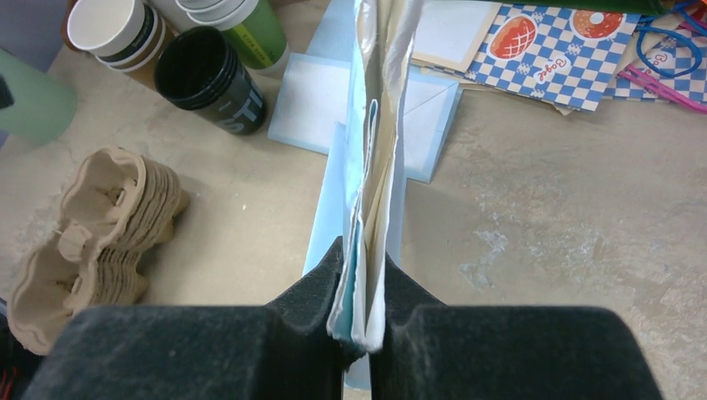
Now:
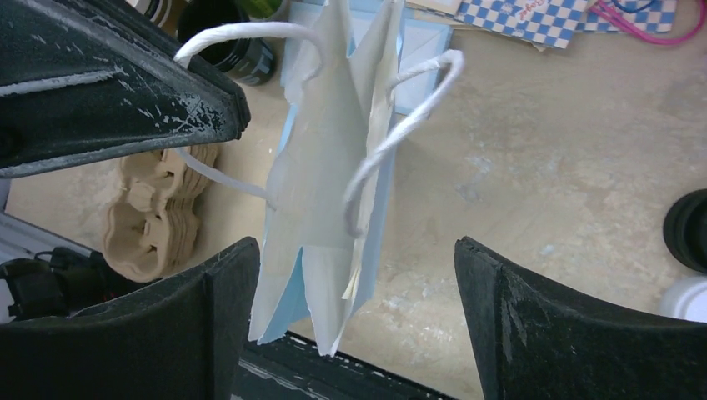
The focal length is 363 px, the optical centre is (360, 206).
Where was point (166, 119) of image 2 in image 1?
moved
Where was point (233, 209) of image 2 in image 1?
[188, 273]
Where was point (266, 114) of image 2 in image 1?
[247, 166]
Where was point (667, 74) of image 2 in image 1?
out of view
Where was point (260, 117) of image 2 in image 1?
[240, 169]
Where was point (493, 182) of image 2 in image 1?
[510, 265]
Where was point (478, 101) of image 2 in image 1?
[492, 166]
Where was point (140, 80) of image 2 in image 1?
moved
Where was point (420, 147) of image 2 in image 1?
[420, 216]
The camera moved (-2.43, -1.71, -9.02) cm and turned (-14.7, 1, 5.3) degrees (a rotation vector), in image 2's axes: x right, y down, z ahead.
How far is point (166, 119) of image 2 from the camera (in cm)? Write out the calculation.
Match in image 1: it moved, so can't triangulate
Estimated depth ≈ 11.0 cm
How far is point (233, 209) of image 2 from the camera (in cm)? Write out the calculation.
Match in image 1: (188, 273)
Lens distortion: small
Without the rotation = (188, 273) rotated by (14.7, -1, -5.3) degrees = (186, 195)
Shift in x = 186 - 233 = -47 px
Pixels from centre = 186 - 360 = -174 px
Depth = (focal length × move right - pixels from centre × move ahead) / shift = (363 × (-2.43) - (-174) × (-9.02)) / (-47) = (-882.09 - 1569.48) / (-47) = -2451.57 / (-47) = 52.2 cm
